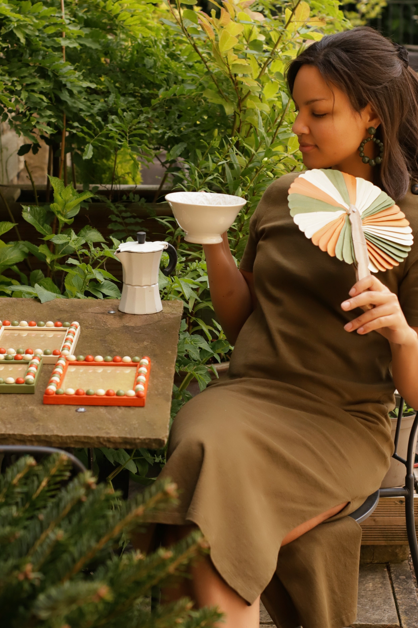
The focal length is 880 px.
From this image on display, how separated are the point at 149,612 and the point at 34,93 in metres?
2.15

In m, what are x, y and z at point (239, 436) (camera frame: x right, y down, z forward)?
(0.06, 0.25, 1.78)

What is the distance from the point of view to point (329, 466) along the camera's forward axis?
1865 millimetres

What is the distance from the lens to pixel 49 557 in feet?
3.35

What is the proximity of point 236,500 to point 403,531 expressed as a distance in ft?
3.78

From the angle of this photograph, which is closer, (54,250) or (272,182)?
(272,182)

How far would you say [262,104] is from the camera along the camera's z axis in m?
2.82

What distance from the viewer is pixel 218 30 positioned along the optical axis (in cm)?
287

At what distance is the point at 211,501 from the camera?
5.50ft

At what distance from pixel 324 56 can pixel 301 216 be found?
0.44 m

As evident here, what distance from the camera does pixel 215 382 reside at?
2116 millimetres

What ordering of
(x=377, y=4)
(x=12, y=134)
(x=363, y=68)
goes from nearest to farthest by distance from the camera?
(x=363, y=68)
(x=12, y=134)
(x=377, y=4)

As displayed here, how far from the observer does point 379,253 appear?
1869 millimetres

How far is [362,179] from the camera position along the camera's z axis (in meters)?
1.94

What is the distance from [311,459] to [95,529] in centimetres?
87

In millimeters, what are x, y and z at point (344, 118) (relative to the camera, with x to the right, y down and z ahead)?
(308, -446, 2005)

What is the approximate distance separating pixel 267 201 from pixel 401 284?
1.43ft

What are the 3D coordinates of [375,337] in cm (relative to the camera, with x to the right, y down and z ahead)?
(38, 5, 200)

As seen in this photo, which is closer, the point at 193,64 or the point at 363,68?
the point at 363,68

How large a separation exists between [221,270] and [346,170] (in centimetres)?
38

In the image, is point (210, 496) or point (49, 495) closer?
point (49, 495)

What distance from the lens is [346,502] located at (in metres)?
1.89

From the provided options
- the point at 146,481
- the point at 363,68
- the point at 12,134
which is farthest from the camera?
the point at 12,134
